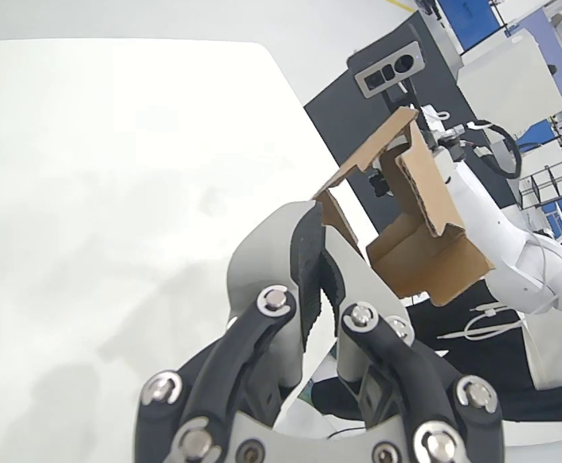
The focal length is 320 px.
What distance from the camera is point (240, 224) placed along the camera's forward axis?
1.714 feet

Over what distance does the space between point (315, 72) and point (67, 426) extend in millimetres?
2409

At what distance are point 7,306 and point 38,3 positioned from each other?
4.356ft

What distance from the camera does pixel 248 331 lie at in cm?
8.3

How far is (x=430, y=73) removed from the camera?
1.02 meters

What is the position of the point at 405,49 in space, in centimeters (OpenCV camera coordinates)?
(10.7, -15.8, 26.3)

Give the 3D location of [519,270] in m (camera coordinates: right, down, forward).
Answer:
(0.353, 0.058, 0.433)

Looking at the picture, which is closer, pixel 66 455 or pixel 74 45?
pixel 66 455

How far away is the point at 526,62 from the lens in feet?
2.81

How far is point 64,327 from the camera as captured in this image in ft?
1.12

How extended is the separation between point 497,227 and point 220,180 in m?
0.42

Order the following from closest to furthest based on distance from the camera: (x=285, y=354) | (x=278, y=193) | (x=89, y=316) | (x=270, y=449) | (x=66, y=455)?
(x=270, y=449), (x=285, y=354), (x=66, y=455), (x=89, y=316), (x=278, y=193)

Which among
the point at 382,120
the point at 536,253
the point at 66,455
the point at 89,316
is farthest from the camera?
the point at 382,120

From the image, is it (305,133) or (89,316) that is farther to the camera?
(305,133)

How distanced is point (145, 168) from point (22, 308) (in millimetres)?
217

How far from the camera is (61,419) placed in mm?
312

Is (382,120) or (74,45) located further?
(382,120)

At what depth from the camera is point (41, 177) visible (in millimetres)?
377

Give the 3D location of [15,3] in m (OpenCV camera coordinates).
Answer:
(-0.889, -0.759, 1.081)

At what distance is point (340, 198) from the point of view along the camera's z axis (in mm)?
720

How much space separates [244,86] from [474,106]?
31.61 inches

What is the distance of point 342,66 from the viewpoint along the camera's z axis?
8.502 ft

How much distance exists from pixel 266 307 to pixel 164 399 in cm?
3.2
